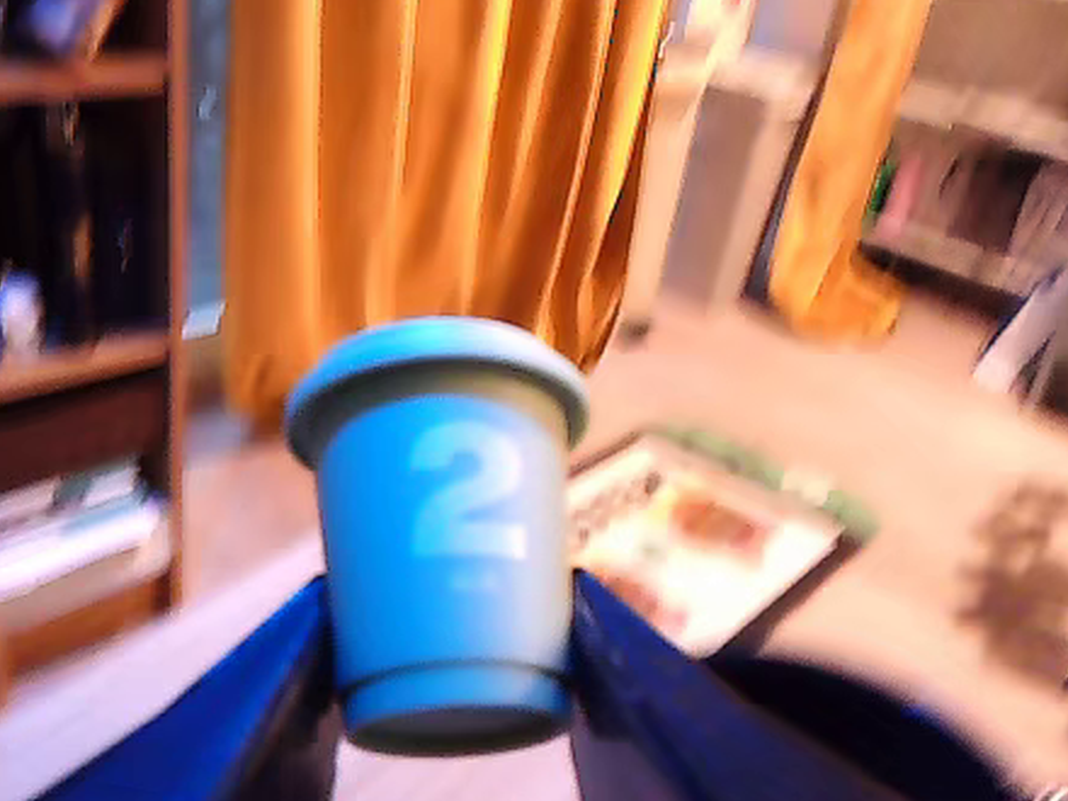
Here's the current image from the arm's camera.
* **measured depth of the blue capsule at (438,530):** 11.2 centimetres
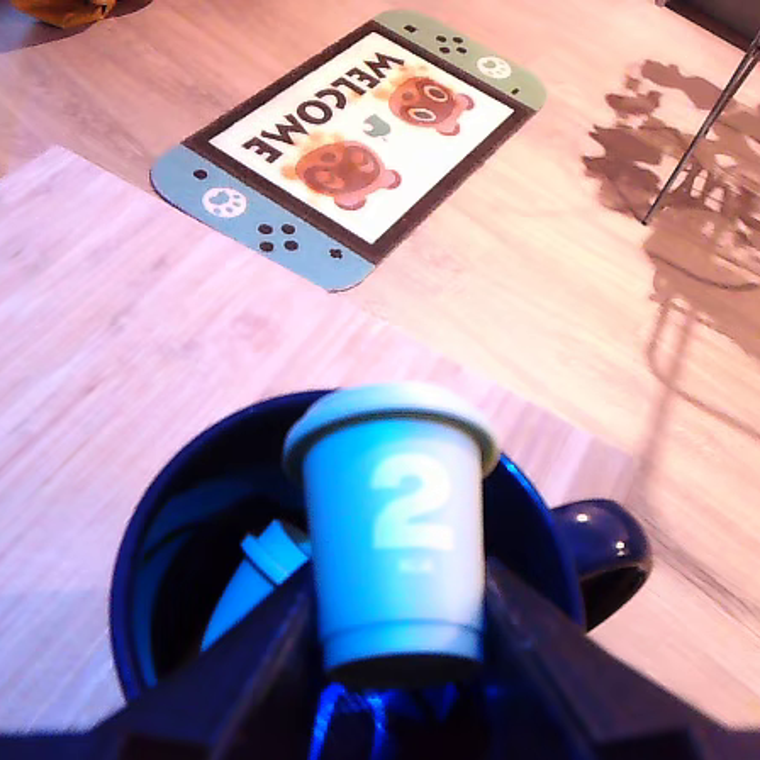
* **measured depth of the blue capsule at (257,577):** 16.6 centimetres
